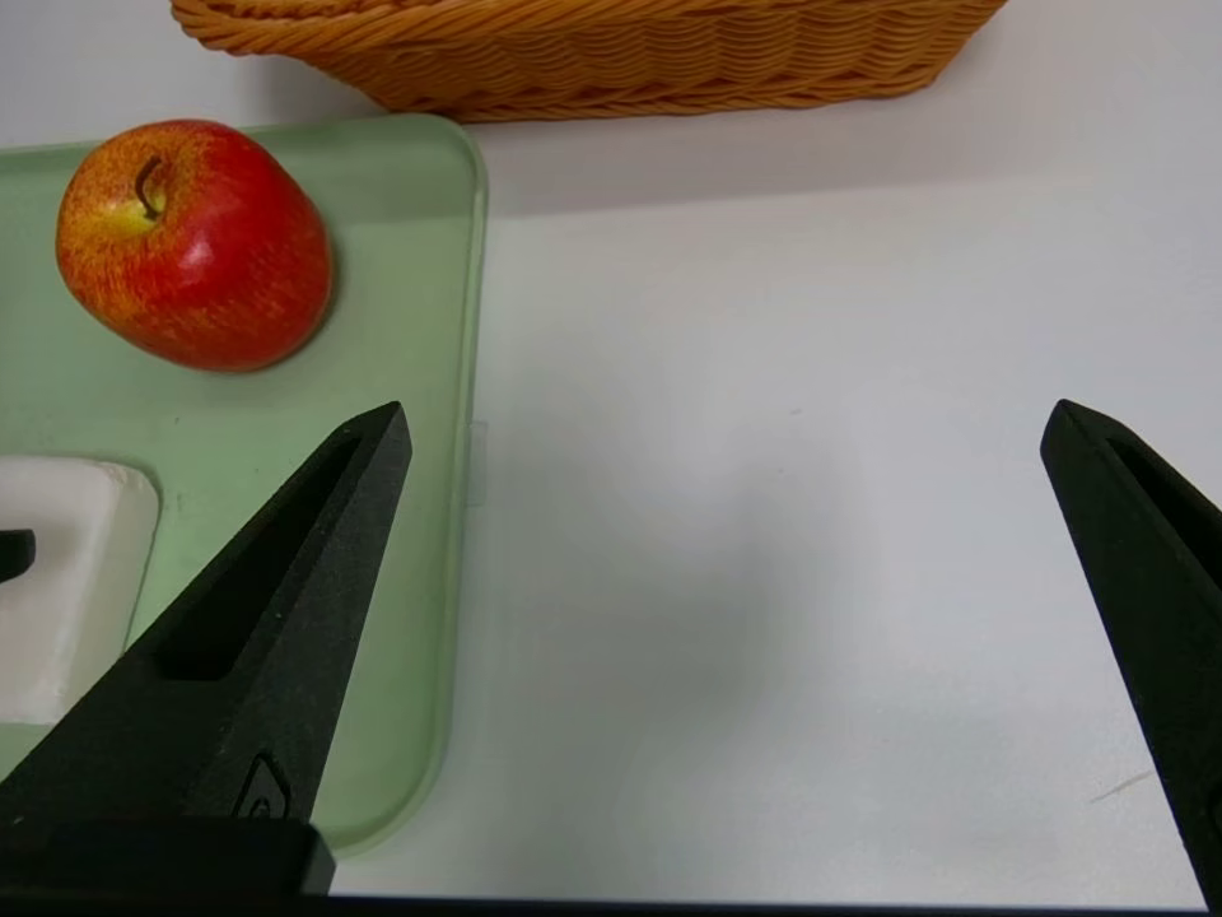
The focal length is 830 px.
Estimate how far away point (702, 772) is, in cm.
24.5
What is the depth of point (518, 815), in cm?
24.7
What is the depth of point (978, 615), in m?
0.250
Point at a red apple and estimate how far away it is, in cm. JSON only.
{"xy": [195, 241], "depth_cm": 24.7}
